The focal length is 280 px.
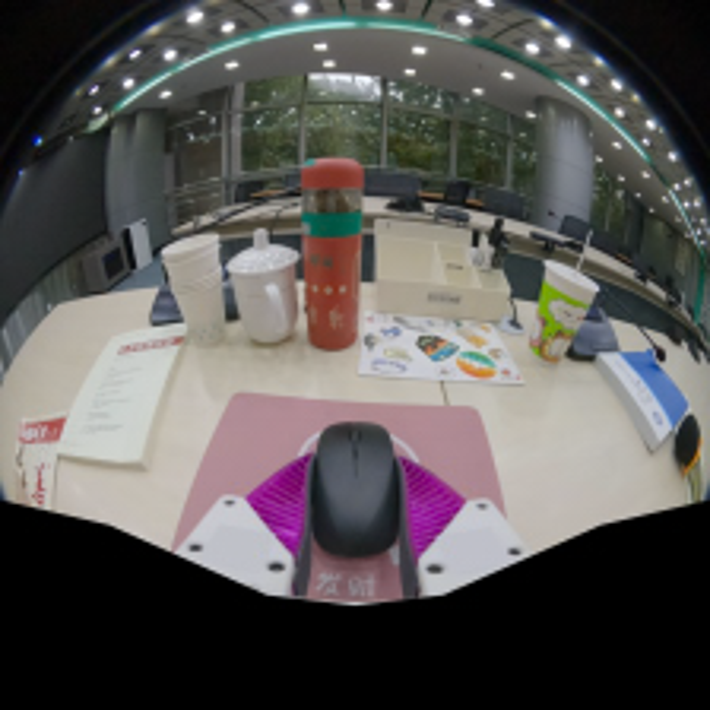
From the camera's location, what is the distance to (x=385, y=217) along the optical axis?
1275 millimetres

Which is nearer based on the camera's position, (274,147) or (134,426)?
(134,426)

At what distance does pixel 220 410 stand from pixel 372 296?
312mm

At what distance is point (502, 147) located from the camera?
3.64 meters

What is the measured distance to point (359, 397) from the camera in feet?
0.93

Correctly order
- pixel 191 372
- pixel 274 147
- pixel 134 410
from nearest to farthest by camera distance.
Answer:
pixel 134 410 < pixel 191 372 < pixel 274 147

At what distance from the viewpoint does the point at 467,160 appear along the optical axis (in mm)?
3911

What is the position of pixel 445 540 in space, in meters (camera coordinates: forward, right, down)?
(0.074, 0.030, 0.063)

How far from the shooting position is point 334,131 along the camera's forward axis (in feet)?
11.53

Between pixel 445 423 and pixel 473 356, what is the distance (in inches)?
5.00

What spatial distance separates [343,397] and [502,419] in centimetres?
17.1

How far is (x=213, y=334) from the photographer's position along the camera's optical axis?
34.5cm

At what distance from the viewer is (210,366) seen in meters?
0.32

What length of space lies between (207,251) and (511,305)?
1.711 feet

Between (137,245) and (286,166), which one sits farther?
(286,166)

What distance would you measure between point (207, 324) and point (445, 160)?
5350 millimetres

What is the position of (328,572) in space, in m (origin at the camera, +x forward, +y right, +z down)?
(0.145, -0.019, 0.149)

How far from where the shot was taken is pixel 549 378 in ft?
1.02

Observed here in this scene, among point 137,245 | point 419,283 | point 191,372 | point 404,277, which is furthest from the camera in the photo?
point 137,245

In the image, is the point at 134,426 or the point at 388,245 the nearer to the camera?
the point at 134,426

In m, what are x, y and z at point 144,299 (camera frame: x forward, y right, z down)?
(0.488, -0.485, -0.125)

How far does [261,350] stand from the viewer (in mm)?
345

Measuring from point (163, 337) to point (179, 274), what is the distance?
12.8 cm
